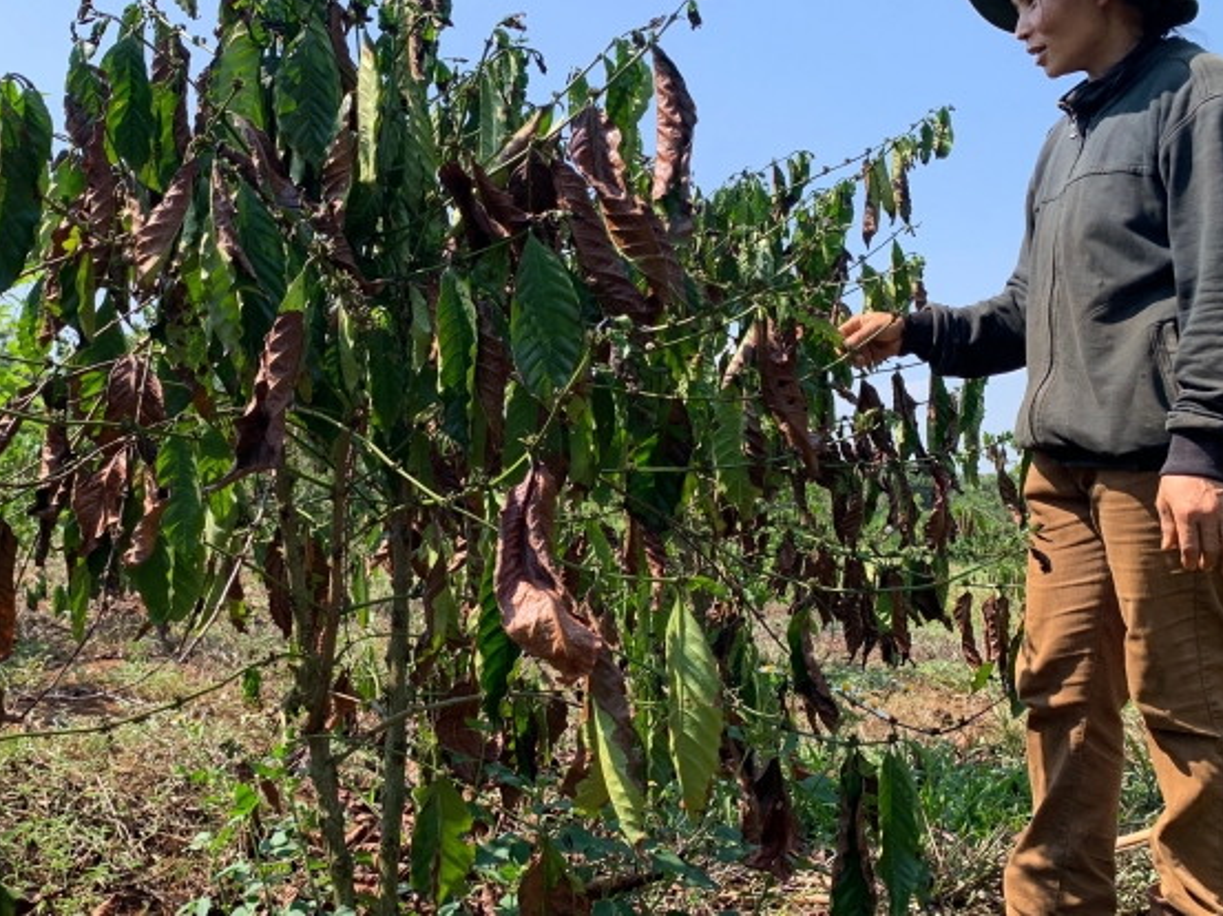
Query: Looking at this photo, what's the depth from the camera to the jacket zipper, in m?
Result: 2.34 meters
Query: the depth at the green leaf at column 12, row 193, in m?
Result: 1.60 meters
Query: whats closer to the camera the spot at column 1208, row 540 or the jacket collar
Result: The spot at column 1208, row 540
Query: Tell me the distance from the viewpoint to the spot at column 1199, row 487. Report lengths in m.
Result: 2.00 meters
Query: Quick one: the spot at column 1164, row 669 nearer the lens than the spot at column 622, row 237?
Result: No
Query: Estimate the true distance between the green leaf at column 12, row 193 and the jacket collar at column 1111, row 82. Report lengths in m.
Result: 1.59 meters
